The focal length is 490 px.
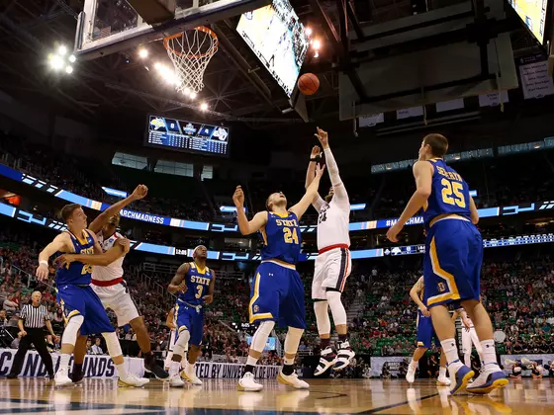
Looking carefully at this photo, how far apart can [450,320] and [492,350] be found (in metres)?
0.36

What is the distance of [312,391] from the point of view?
4.75 m

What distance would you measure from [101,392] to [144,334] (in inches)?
69.0

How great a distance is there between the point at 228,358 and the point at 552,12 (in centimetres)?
1562

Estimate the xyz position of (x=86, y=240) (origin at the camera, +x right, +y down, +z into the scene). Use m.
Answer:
(-2.15, 0.37, 5.48)

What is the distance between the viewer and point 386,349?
23122 millimetres

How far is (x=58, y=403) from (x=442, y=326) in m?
2.80

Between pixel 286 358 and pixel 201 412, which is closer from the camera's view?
pixel 201 412

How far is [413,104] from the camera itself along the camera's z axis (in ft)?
26.7

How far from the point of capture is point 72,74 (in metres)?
24.9

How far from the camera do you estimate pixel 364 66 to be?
8.72 m

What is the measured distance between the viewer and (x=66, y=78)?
84.5 feet

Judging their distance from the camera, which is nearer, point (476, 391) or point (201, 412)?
point (201, 412)

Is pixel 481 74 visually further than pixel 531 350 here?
No

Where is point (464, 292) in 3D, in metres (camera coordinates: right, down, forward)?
(1.42, 0.65, 3.76)

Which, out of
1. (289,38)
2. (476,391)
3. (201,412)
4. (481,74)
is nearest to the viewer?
(201,412)

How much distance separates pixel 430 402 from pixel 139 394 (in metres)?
2.27

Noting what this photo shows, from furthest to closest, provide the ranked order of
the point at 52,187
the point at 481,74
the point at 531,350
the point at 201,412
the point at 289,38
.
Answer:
1. the point at 52,187
2. the point at 531,350
3. the point at 289,38
4. the point at 481,74
5. the point at 201,412

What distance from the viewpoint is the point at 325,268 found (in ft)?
20.0

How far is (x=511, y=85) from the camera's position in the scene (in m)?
7.42

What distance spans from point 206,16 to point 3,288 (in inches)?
626

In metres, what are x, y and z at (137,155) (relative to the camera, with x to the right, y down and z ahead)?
(-9.92, -3.68, 34.58)

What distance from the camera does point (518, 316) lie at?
24740mm
